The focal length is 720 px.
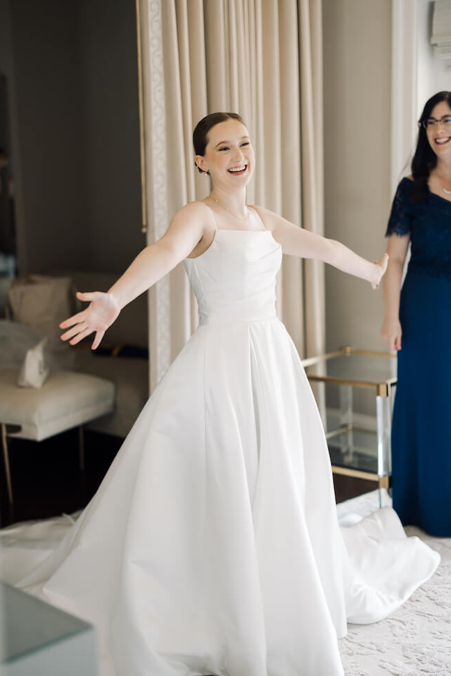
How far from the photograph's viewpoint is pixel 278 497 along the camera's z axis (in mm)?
1942

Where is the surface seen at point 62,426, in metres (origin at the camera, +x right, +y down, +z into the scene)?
(-0.77, 0.42, 3.40)

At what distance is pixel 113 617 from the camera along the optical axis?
1933 millimetres

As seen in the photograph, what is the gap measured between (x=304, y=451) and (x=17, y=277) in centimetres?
194

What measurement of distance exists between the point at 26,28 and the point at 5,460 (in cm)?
207

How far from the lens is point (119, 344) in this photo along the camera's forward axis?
3984mm

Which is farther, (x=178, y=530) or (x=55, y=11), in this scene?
(x=55, y=11)

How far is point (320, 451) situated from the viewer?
213cm

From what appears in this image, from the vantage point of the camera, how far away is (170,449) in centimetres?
194

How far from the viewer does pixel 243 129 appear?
211cm

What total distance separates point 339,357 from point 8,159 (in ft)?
6.34

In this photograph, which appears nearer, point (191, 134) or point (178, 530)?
point (178, 530)

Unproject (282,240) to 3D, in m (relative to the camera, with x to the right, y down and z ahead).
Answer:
(0.18, -0.31, 2.28)

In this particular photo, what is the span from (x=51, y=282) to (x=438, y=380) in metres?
1.98

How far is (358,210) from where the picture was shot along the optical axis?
3.97m

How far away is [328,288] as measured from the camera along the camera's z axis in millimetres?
4155

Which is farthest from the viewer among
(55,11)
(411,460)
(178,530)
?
(55,11)

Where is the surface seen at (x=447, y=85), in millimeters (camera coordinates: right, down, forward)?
(1189, -1349, 3810)

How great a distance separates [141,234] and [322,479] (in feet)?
7.35

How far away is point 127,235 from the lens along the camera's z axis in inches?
157

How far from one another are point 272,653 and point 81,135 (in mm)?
2828

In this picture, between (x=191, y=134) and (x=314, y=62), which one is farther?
(x=314, y=62)

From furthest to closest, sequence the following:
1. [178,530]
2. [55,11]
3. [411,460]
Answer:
1. [55,11]
2. [411,460]
3. [178,530]
